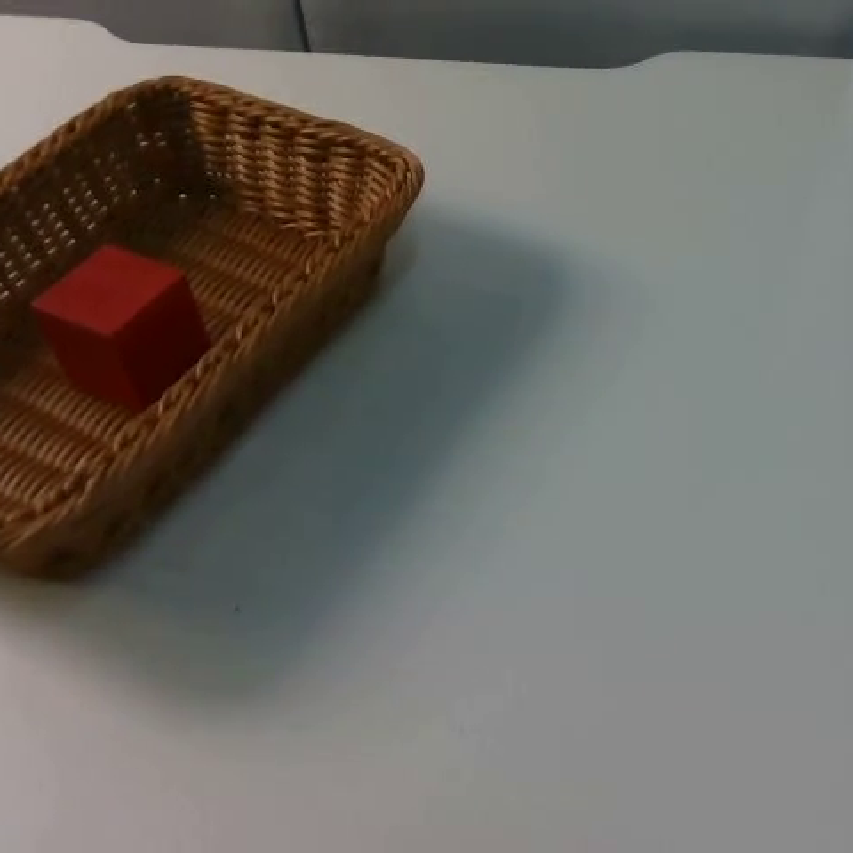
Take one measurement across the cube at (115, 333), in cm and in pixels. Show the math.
Actual span ≈ 7.6 cm
Edge pixels: (64, 374), (186, 278)
Span in the image = √((186 − 64)² + (374 − 278)²) = 155 px
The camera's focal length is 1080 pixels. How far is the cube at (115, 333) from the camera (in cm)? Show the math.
Depth = focal length × actual span / span in the image = 1080 × 7.6 / 155 = 53.0 cm
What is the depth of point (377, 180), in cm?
57.6
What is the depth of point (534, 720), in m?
0.419
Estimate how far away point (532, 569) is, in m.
0.467
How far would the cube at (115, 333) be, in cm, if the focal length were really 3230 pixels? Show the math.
Depth = focal length × actual span / span in the image = 3230 × 7.6 / 155 = 158.4 cm
